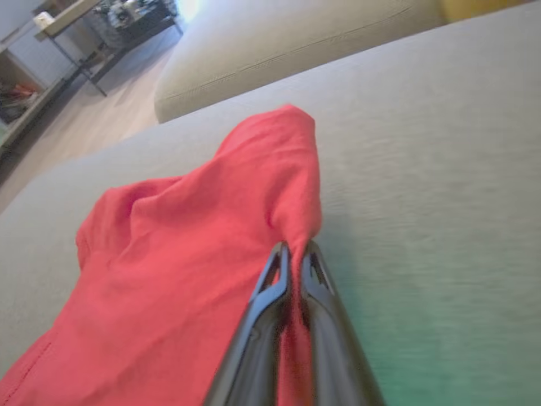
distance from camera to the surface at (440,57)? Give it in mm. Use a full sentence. The estimated depth of the surface at (440,57) from the camera is 222 mm.
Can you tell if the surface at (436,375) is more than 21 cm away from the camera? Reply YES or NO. NO
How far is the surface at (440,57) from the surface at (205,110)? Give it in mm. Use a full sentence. Between the surface at (440,57) and the surface at (205,110), the distance is 251 mm.
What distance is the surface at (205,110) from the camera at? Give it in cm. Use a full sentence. The distance from the camera to the surface at (205,110) is 35 cm.
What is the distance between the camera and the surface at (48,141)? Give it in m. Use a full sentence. The surface at (48,141) is at a depth of 1.94 m.
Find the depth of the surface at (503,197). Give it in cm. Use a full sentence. From the lens, the surface at (503,197) is about 13 cm away.
